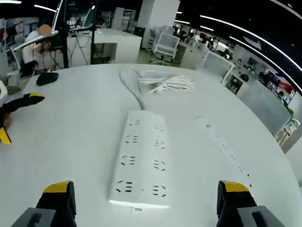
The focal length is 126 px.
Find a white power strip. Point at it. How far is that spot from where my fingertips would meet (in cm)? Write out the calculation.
Where the fingertips would meet: at (156, 180), depth: about 12.8 cm
White power strip: at (138, 159), depth: about 20.6 cm
Ahead = object depth - fingertip depth = 20.6 - 12.8 = 7.8 cm
Right of the fingertips: about -2.4 cm
Down from the fingertips: about -0.5 cm
Distance = sqrt(ahead^2 + right^2 + down^2) = sqrt(7.8^2 + (-2.4)^2 + (-0.5)^2) = 8.2 cm
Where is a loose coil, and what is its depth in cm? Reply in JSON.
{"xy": [161, 82], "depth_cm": 40.1}
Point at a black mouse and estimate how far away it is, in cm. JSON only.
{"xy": [47, 78], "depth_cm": 34.3}
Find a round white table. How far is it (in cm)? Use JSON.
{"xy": [64, 141], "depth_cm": 22.2}
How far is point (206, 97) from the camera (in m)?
0.511
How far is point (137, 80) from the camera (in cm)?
46.2
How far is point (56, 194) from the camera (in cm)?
7.0
